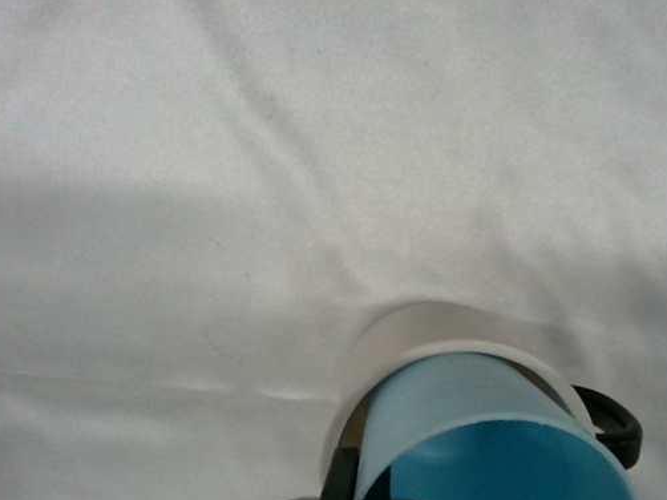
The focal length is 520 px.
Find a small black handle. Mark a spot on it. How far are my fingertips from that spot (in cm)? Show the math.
Where the fingertips would meet: at (361, 493), depth ≈ 16.4 cm
Small black handle: at (621, 435), depth ≈ 18.5 cm
Forward = object depth - fingertip depth = 18.5 - 16.4 = 2.1 cm
Right of the fingertips ≈ 9.3 cm
Down from the fingertips ≈ -1.3 cm
Straight-line distance = sqrt(forward^2 + right^2 + down^2) = sqrt(2.1^2 + 9.3^2 + (-1.3)^2) = 9.6 cm
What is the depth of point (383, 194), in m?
0.237
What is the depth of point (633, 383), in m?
0.263
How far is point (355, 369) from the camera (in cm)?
23.3
